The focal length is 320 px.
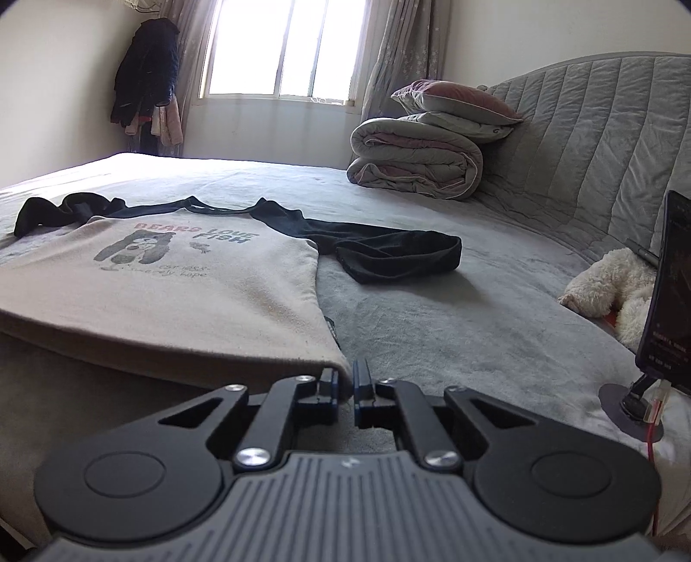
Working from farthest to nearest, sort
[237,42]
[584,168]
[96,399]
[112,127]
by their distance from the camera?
[237,42] > [112,127] > [584,168] > [96,399]

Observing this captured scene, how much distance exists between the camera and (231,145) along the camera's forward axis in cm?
243.3

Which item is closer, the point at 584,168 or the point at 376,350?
the point at 376,350

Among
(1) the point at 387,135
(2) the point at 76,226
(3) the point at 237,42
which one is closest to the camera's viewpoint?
(2) the point at 76,226

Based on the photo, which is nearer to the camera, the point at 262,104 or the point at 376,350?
the point at 376,350

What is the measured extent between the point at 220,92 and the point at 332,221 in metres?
2.635

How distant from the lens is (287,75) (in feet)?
7.636

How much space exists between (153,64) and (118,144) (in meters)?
0.758

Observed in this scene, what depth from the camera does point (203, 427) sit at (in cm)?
6.5

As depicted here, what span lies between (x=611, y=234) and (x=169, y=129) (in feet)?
9.581

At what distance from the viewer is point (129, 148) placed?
7.062 ft

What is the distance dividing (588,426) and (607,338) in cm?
19.8

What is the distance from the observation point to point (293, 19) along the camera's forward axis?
207.7cm

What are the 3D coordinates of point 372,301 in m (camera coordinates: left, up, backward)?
(-0.023, -0.013, -0.306)

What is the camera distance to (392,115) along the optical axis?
2302mm

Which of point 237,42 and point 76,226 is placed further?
point 237,42

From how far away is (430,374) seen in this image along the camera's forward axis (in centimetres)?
21.8

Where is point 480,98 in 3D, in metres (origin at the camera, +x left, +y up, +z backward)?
(-0.499, 0.710, -0.986)

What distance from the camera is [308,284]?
0.282 m

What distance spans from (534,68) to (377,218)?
1187mm

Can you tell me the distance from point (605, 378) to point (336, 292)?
0.286 m

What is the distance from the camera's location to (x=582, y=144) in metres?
0.656

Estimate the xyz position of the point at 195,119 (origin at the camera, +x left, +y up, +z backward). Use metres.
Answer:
(1.334, 1.461, -2.306)
